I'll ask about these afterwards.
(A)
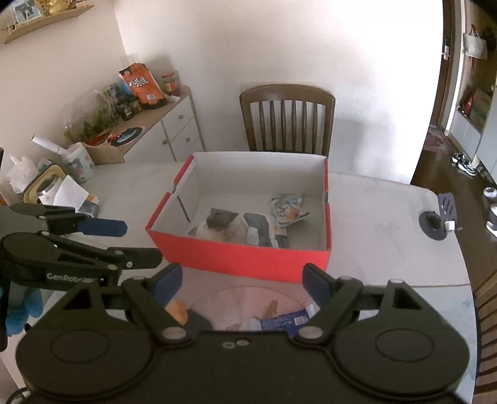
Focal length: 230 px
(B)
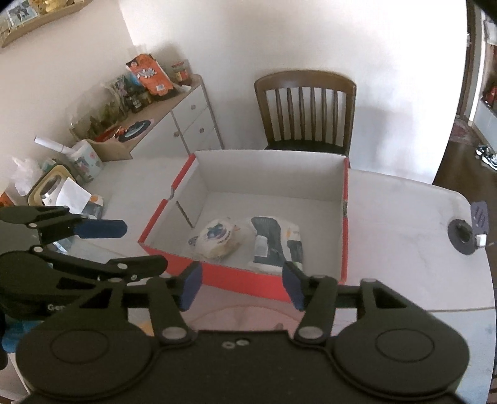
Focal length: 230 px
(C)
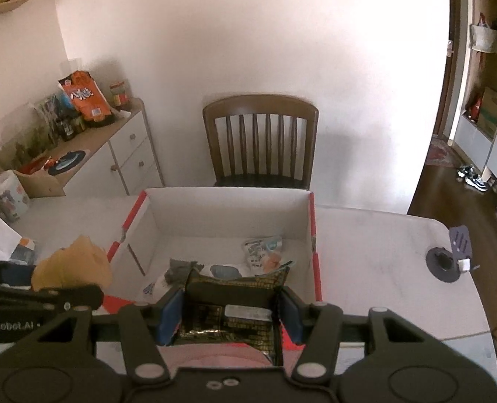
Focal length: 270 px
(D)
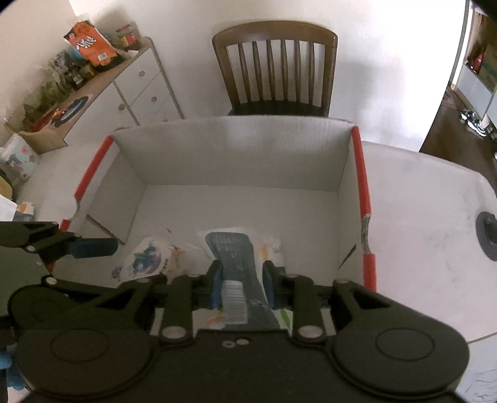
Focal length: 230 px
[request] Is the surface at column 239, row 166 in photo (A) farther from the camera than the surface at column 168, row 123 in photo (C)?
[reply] no
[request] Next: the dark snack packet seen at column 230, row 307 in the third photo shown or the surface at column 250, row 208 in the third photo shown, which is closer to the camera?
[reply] the dark snack packet seen at column 230, row 307 in the third photo shown
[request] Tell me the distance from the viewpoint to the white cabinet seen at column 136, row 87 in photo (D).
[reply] 24.9 in
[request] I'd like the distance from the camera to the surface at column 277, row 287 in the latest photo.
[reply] 3.8 in
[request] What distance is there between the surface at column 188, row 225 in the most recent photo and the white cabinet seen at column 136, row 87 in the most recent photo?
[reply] 25.2 in
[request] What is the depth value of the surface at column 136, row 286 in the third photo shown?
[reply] 14.8 in
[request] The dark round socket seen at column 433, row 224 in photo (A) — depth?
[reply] 13.9 in
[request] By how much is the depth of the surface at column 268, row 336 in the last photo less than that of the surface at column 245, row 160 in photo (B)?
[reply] 12.4 in
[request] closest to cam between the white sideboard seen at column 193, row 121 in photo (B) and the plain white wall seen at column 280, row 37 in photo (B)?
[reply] the plain white wall
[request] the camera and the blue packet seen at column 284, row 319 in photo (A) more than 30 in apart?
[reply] no
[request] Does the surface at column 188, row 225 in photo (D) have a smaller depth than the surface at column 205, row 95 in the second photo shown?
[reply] yes
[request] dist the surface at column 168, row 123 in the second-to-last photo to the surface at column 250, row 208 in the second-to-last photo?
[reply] 33.3 in
